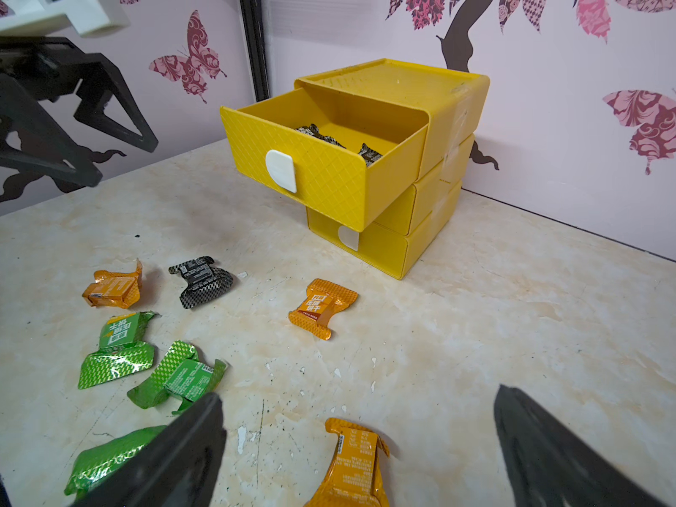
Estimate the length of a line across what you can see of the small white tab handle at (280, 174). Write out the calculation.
Real span ≈ 3.3 cm
Opposite edges: (278, 151), (282, 187)
Span in pixels = √((282 - 278)² + (187 - 151)²) = 36 px
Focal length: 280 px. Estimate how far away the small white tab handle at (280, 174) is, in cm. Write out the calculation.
Depth = focal length · real span / span in pixels = 280 · 3.3 / 36 = 25.7 cm
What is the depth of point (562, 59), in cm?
49.0
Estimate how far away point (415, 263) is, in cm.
44.9
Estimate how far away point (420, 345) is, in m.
0.346
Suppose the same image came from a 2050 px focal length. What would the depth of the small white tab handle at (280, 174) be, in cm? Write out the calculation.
Depth = focal length · real span / span in pixels = 2050 · 3.3 / 36 = 187.9 cm
